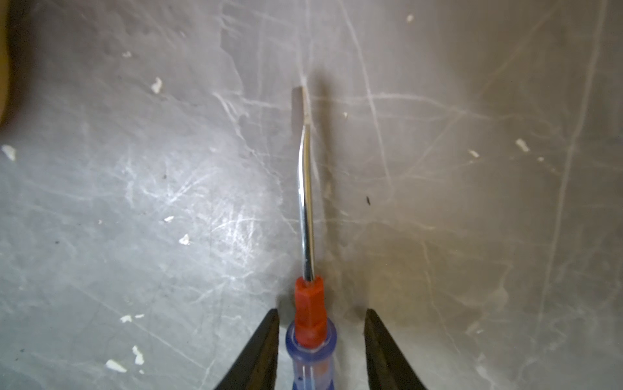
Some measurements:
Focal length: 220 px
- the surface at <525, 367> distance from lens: 11.1 centimetres
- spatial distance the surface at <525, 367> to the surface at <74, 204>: 21.9 centimetres
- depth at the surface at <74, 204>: 8.6 centimetres
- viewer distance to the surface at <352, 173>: 8.4 centimetres
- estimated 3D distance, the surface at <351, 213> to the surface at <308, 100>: 4.3 centimetres
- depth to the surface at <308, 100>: 7.7 centimetres
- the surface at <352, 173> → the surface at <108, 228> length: 10.1 centimetres
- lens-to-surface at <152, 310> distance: 10.0 centimetres
